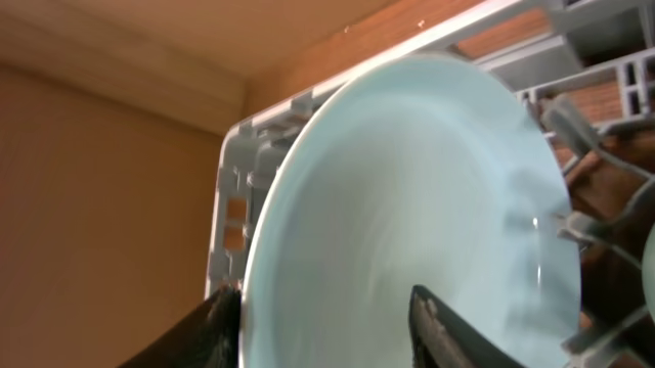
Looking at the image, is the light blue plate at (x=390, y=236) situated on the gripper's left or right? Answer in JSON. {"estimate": "right"}
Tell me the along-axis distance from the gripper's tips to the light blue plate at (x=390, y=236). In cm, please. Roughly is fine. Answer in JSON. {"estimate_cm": 4}
